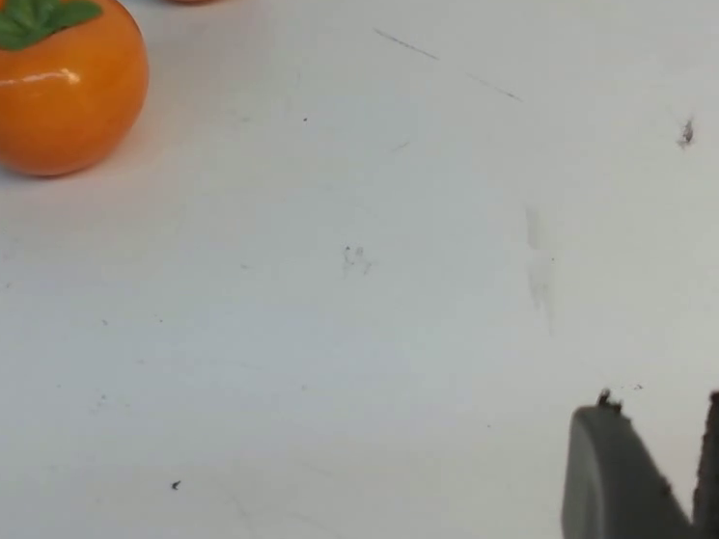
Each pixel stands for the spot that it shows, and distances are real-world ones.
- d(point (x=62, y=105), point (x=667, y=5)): 11.8 inches
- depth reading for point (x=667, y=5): 17.5 inches
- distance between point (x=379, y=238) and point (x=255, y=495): 4.5 inches
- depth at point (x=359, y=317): 11.7 inches
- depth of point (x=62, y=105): 12.7 inches
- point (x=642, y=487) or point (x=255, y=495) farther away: Point (x=255, y=495)
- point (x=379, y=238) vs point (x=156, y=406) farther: Point (x=379, y=238)
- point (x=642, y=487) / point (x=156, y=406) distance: 7.9 inches
